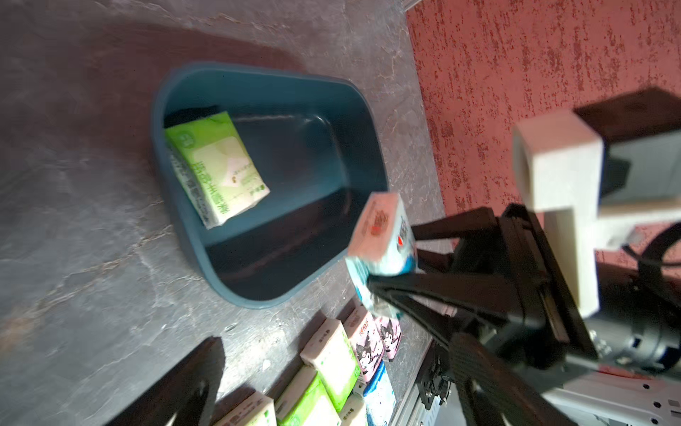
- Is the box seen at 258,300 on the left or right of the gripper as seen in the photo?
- left
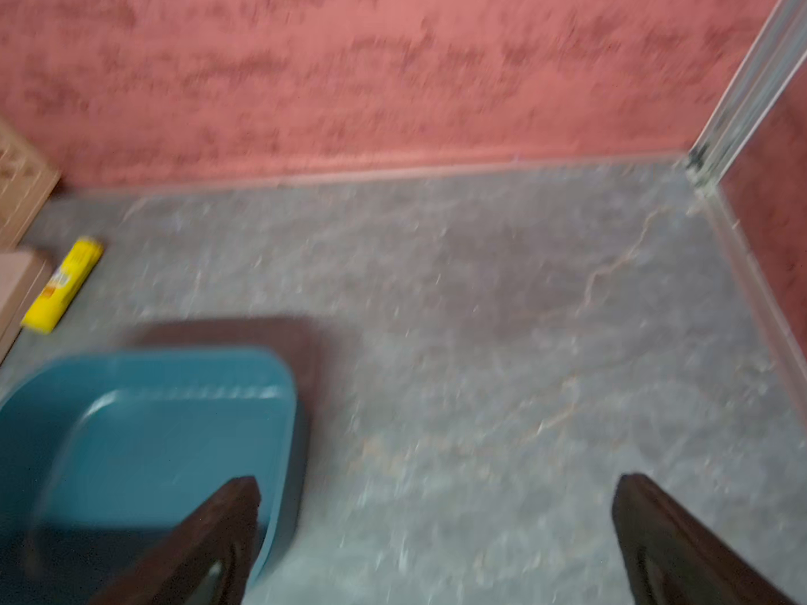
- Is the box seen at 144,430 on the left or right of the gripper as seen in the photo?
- left
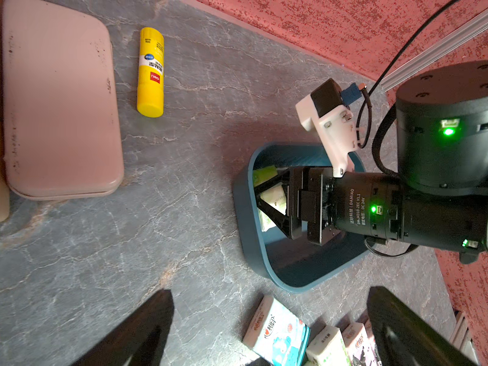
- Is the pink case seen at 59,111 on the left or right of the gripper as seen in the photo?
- left
